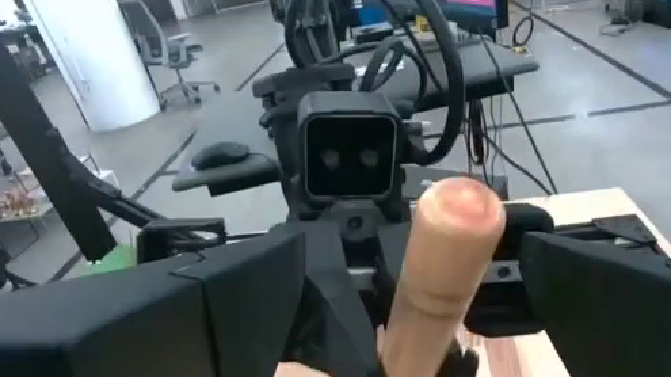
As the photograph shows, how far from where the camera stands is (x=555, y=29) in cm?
460.8

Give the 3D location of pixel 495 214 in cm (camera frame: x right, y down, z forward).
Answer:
(3.6, 0.6, 9.5)

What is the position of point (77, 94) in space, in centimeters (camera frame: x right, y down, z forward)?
(-234.5, -86.6, 418.1)

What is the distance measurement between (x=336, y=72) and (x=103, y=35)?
4.421 m

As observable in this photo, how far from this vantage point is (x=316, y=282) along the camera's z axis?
15.7cm

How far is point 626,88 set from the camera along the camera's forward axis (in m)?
3.070

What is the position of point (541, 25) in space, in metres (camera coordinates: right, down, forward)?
(2.383, -1.889, 4.819)

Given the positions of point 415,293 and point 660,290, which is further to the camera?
point 415,293

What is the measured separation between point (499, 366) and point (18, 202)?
3.376 meters

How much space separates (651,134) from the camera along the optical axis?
248.8 centimetres

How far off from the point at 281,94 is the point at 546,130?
2.923 meters

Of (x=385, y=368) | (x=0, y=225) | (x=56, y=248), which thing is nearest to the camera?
(x=385, y=368)

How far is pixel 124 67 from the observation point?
13.649 ft

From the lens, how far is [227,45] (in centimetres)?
529.8

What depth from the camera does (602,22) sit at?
14.742ft

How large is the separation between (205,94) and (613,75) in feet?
12.323

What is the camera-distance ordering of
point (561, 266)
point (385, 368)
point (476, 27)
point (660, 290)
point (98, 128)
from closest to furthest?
point (660, 290)
point (561, 266)
point (385, 368)
point (476, 27)
point (98, 128)

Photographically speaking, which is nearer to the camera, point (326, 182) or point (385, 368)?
point (385, 368)

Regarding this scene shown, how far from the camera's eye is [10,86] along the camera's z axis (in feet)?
1.709

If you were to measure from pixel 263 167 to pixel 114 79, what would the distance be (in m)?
3.851

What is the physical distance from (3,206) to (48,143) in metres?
3.042

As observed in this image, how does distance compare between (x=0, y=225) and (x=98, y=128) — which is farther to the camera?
(x=98, y=128)

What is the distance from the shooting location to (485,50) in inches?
39.39
